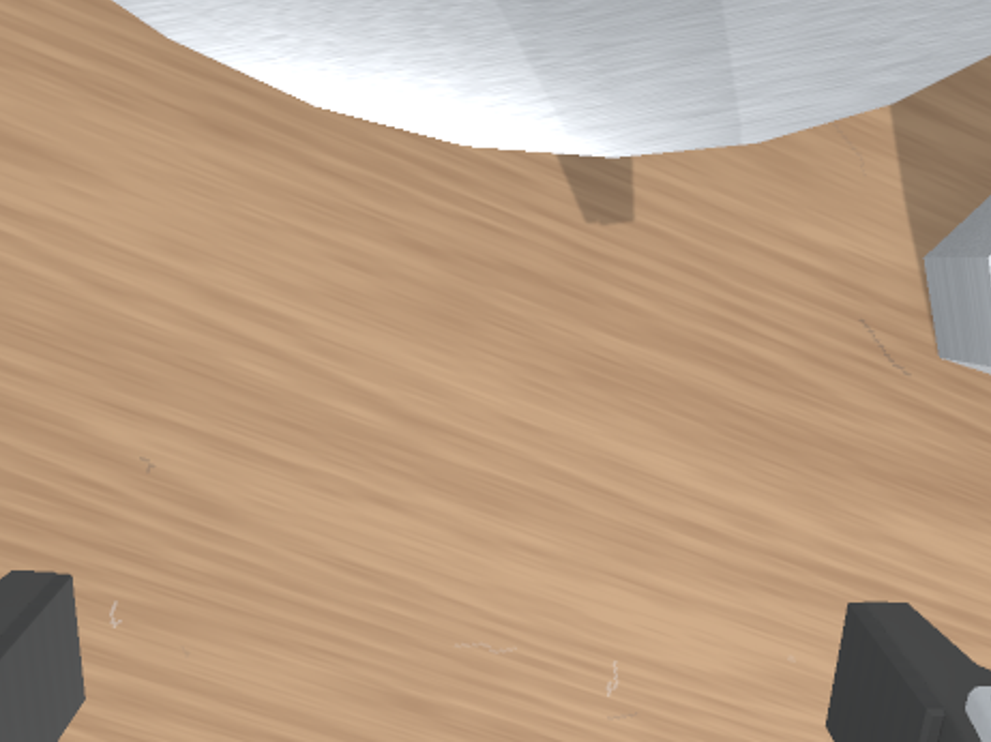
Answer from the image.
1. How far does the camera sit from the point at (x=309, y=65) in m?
0.125
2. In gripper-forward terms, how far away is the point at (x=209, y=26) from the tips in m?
0.035
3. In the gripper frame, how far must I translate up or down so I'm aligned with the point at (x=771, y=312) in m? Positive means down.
-0.034
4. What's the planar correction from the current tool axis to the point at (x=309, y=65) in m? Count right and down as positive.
-0.022, -0.075
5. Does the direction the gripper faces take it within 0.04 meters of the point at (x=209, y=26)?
no
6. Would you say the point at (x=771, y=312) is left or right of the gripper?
right
